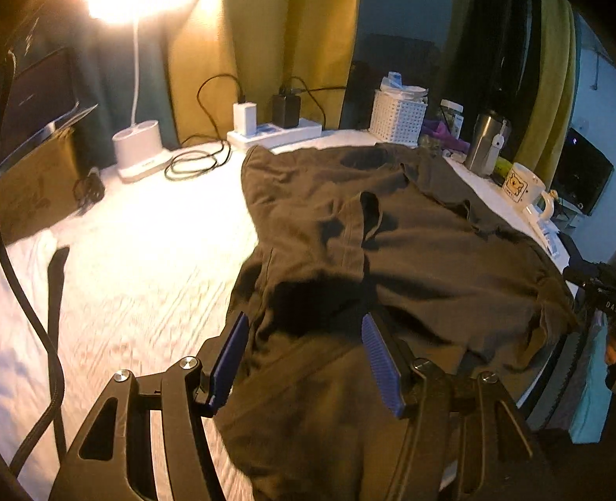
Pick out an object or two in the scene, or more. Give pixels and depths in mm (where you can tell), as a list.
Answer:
- white table cover (143, 247): 215 mm
- lit desk lamp (111, 7)

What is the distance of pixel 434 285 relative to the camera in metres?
0.199

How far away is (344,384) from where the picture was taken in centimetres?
14.1

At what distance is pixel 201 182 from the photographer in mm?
307

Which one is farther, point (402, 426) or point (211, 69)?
point (211, 69)

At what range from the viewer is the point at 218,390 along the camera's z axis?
6.8 centimetres

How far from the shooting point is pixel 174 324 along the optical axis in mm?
166

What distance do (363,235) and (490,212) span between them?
0.251 metres

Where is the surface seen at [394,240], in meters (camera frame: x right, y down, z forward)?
(0.096, -0.011, 0.254)

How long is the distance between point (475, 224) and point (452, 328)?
0.637 feet

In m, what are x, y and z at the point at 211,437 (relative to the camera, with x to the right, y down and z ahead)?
(-0.063, 0.123, 0.112)

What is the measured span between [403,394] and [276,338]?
0.386 feet

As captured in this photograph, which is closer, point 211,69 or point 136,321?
point 136,321

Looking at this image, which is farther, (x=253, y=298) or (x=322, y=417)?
(x=253, y=298)

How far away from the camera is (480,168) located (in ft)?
1.366

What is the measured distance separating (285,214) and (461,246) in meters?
0.218

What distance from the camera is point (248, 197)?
0.265m

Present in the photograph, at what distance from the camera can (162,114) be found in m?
0.322
